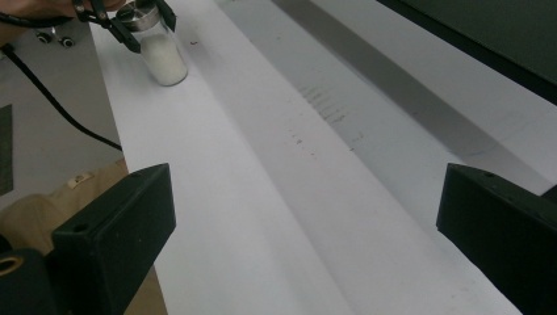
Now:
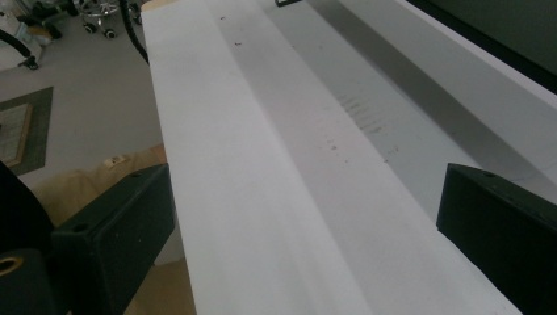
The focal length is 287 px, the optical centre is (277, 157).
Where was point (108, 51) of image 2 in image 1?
[68, 61]
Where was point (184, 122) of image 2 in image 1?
[143, 132]
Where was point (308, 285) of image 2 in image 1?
[282, 287]
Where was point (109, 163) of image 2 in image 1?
[72, 183]
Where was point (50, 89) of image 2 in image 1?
[9, 107]
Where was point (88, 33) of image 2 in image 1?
[43, 43]
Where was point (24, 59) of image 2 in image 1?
out of view
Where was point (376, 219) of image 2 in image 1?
[346, 211]
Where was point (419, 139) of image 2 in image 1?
[383, 123]
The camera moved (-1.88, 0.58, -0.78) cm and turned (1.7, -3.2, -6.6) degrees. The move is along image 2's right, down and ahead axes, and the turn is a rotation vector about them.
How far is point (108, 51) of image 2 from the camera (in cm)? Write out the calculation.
Same point in image 1: (68, 61)
Lens distortion: small
Corrected for the turn = (68, 61) rotated by (-1.7, 3.2, 6.6) degrees = (105, 52)
Disparity in x = 105 - 108 = -3 px, too small to triangulate
Estimated depth ~ 173.9 cm
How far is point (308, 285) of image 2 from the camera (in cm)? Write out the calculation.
Same point in image 1: (282, 287)
Lens distortion: small
Corrected for the turn = (282, 287) rotated by (-1.7, 3.2, 6.6) degrees = (282, 298)
Disparity in x = 282 - 308 = -26 px
Pixels from centre = 282 - 277 = 5 px
Depth = (focal length * move right - pixels from centre * move ahead) / disparity = (287 * (-1.88) - 5 * (-0.78)) / (-26) = (-539.56 - (-3.9)) / (-26) = -535.66 / (-26) = 20.6 cm
